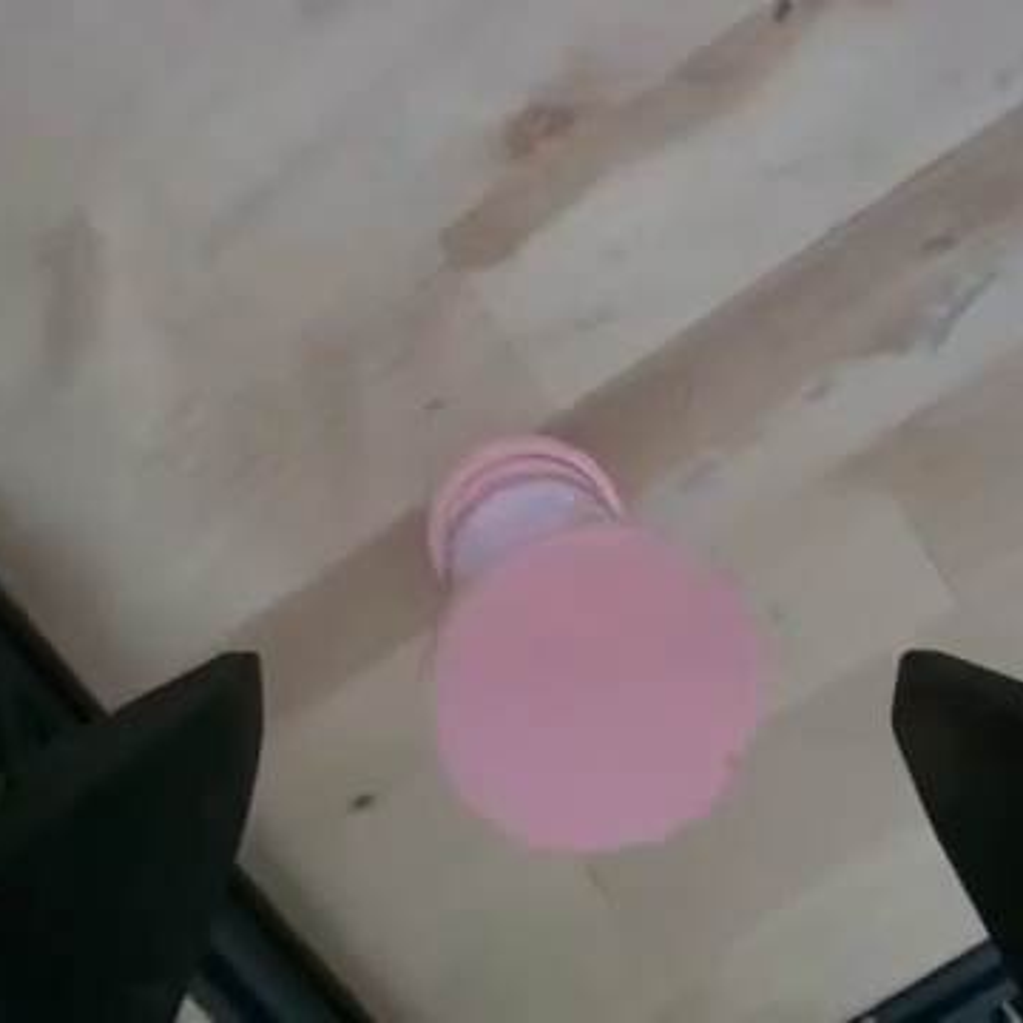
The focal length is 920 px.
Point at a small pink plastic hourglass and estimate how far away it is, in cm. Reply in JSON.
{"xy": [601, 666], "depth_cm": 11.2}
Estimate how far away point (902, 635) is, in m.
0.219
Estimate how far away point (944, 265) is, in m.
0.199
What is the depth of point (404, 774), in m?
0.223
